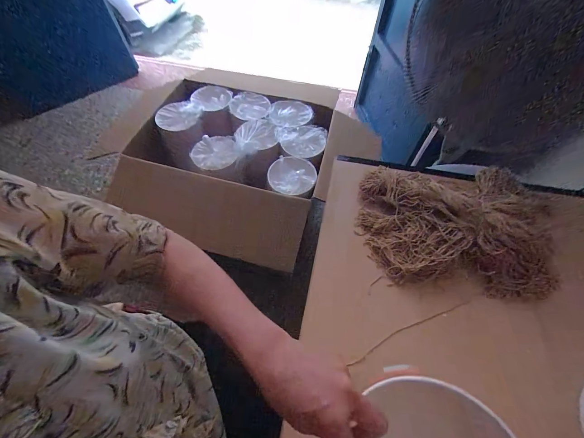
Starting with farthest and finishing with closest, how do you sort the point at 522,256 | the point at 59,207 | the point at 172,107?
the point at 172,107 > the point at 522,256 > the point at 59,207

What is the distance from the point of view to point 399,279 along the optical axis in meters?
0.46

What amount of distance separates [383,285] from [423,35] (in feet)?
2.98

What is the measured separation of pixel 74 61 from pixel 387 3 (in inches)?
74.30

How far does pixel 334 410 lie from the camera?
0.733 ft

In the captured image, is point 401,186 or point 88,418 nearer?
point 88,418

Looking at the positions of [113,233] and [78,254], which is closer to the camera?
[78,254]

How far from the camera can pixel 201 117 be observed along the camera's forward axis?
3.168 feet

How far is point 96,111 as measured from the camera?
1.68 m

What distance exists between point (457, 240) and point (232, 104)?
0.94 metres

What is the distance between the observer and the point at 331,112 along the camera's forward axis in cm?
102.9

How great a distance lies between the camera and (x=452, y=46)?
932mm

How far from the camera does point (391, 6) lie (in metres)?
1.38

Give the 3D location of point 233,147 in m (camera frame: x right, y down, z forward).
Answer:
(-0.204, -0.248, 0.885)

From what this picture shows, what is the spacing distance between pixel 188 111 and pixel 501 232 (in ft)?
3.40

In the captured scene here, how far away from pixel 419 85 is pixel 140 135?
1211mm

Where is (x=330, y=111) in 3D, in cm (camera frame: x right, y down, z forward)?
(15.6, -43.2, 102.6)

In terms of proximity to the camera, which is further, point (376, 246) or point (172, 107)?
point (172, 107)

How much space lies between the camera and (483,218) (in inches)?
17.67

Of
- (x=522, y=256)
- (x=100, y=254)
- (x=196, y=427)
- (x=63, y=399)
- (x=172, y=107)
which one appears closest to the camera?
(x=63, y=399)

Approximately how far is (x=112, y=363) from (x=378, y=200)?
1.610 feet

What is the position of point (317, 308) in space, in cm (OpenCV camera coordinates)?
(4.3, 15.5, 43.9)

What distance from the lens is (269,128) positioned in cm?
97.5
